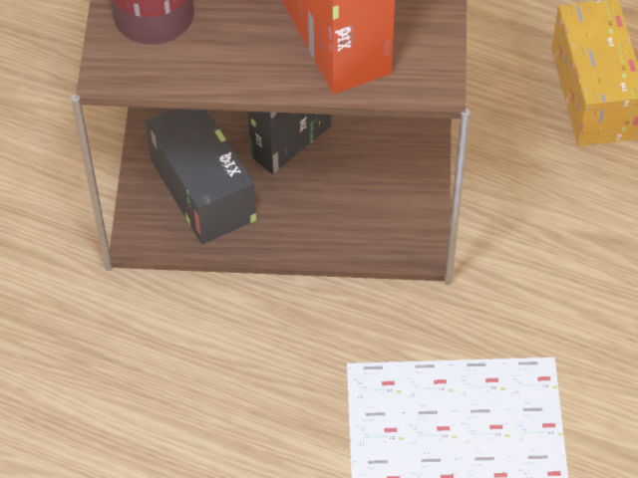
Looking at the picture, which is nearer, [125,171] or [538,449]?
[538,449]

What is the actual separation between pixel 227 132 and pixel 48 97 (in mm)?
209

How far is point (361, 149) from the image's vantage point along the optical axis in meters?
2.00

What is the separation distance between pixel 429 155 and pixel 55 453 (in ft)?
1.68

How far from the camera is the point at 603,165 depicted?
199.5 cm

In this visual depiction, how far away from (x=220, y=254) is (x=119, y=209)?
0.12 meters

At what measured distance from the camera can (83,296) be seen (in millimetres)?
1912

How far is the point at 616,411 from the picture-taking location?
72.31 inches

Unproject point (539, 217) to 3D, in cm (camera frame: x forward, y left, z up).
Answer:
(196.0, -23.4, 2.3)

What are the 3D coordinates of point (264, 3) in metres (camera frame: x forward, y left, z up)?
(1.738, 0.051, 0.221)

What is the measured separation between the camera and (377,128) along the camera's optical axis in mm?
2010

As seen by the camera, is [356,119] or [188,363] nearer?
[188,363]

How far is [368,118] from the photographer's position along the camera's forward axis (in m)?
2.02

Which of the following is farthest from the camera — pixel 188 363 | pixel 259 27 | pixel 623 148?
pixel 623 148

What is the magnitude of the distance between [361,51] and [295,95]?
0.08m

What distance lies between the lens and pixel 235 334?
1887 mm

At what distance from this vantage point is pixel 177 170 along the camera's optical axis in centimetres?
189.5

